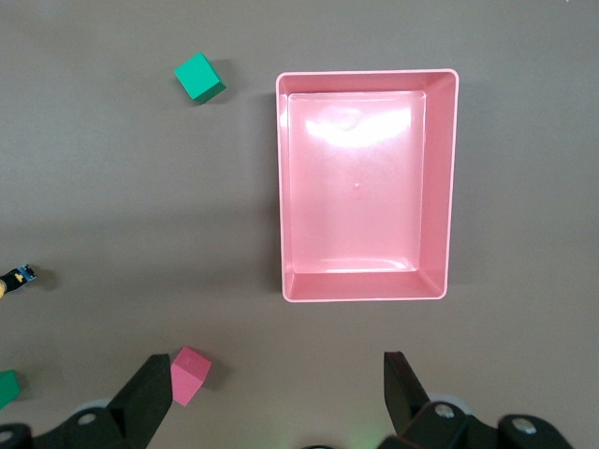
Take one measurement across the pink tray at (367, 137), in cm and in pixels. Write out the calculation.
Physical size ~ 32.3 cm
Edges: (367, 72), (372, 299)
Apparent size = sqrt((372 - 367)**2 + (299 - 72)**2) = 227 px
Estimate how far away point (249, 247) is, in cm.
62.0
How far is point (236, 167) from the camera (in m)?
0.593
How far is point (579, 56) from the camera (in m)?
0.549
